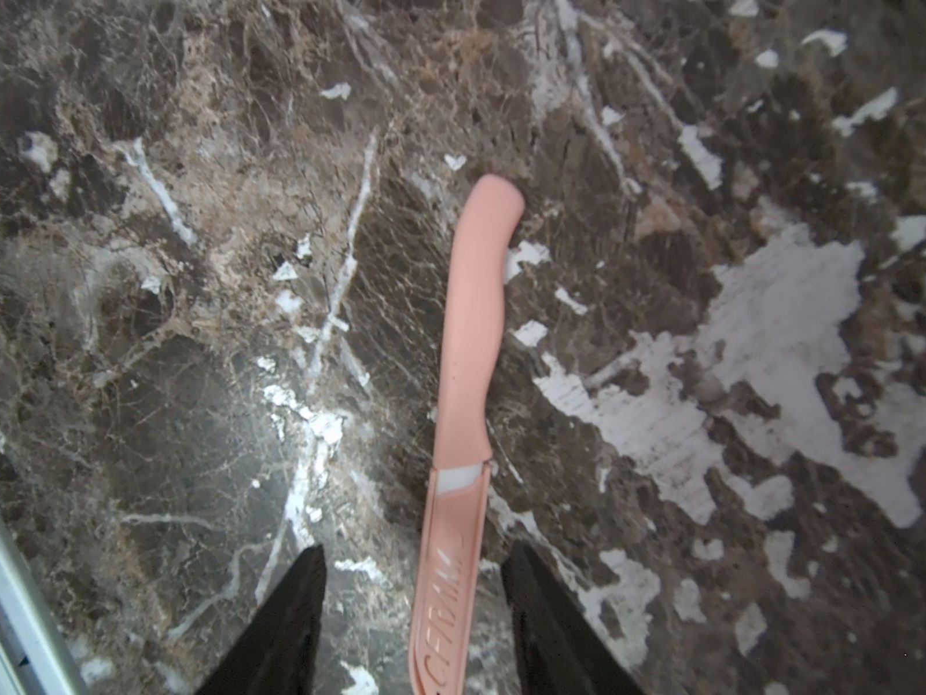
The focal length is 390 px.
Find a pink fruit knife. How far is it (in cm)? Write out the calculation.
Position in the image: (454, 500)
Opposite edges: (435, 432), (487, 439)
Size in the image = √((487 - 435)² + (439 - 432)²) = 52 px
Real size ≈ 1.7 cm
Depth = focal length · real size / size in the image = 390 · 1.7 / 52 = 12.8 cm
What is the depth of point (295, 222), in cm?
13.6
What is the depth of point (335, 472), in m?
0.134
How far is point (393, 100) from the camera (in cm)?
13.4
